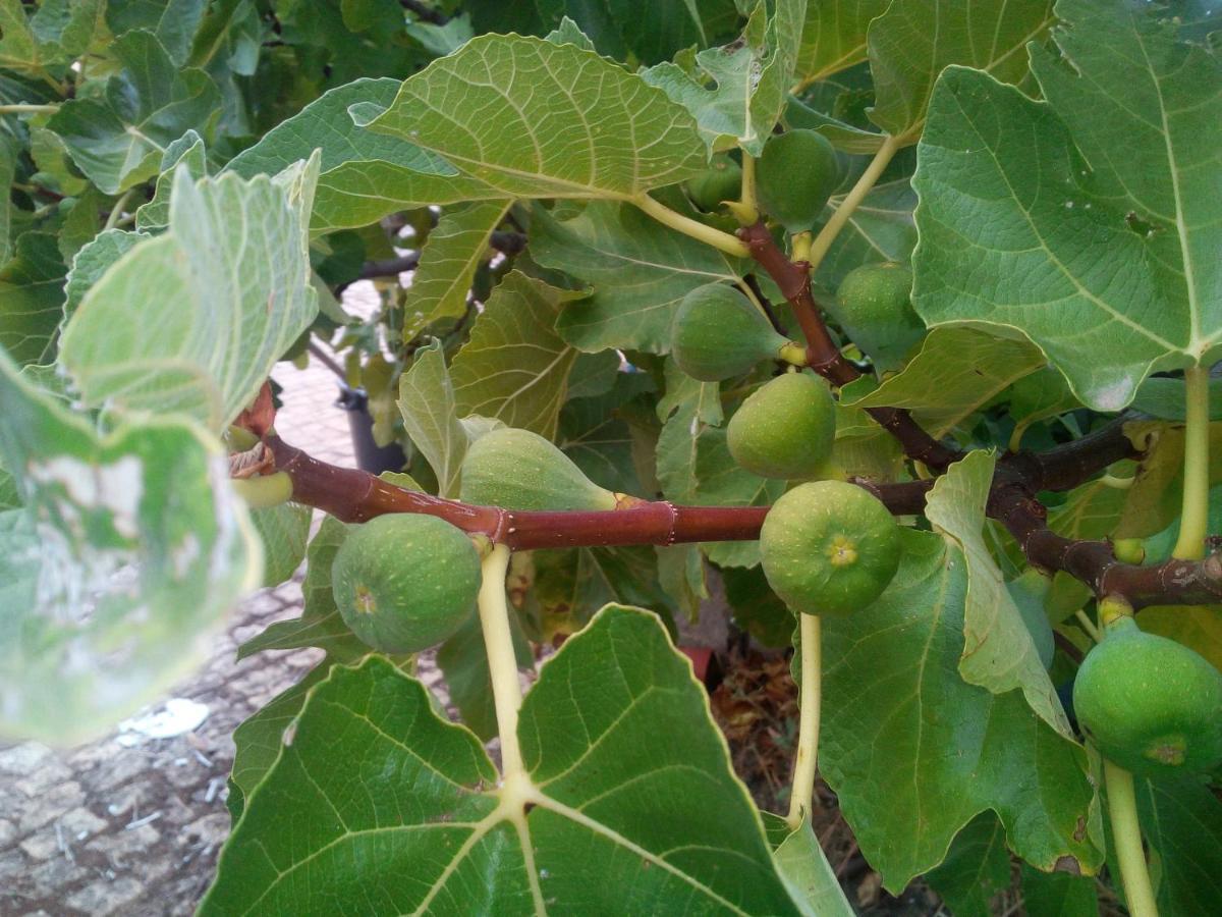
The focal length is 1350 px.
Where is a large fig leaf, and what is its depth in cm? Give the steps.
Pixel: (940, 735)
Edge pixels: (862, 610), (1040, 867)
Size in the image = √((1040 - 862)² + (867 - 610)²) = 313 px
Real size ≈ 9.6 cm
Depth = focal length · real size / size in the image = 1350 · 9.6 / 313 = 41.4 cm
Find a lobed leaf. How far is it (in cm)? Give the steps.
Pixel: (200, 300)
Edge pixels: (102, 402), (317, 160)
Size in the image = √((317 - 102)² + (402 - 160)²) = 324 px
Real size ≈ 6.6 cm
Depth = focal length · real size / size in the image = 1350 · 6.6 / 324 = 27.5 cm
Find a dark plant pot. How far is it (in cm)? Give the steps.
Pixel: (366, 435)
Edge pixels: (341, 385), (386, 470)
Size in the image = √((386 - 341)² + (470 - 385)²) = 96 px
Real size ≈ 13.1 cm
Depth = focal length · real size / size in the image = 1350 · 13.1 / 96 = 184.2 cm
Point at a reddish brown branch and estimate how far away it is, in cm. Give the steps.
Pixel: (540, 525)
Edge pixels: (295, 495), (922, 509)
Size in the image = √((922 - 295)² + (509 - 495)²) = 627 px
Real size ≈ 17.4 cm
Depth = focal length · real size / size in the image = 1350 · 17.4 / 627 = 37.5 cm
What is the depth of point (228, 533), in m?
0.227
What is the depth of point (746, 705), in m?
1.306
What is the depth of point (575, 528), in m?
0.382
